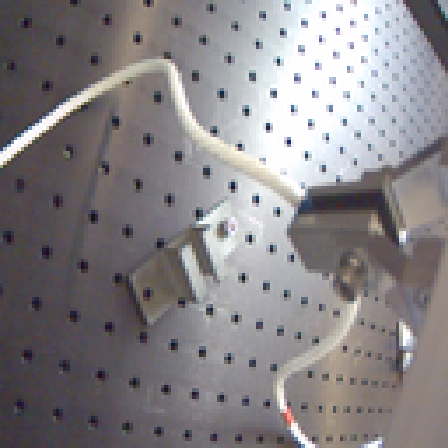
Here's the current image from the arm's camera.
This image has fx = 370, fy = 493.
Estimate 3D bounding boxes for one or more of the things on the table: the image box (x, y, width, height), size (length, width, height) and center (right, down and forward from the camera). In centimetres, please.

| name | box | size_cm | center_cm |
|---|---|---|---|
| metal bracket | [130, 203, 108, 123] | [8.7, 3.8, 2.9] | [-1.7, 2.1, 25.1] |

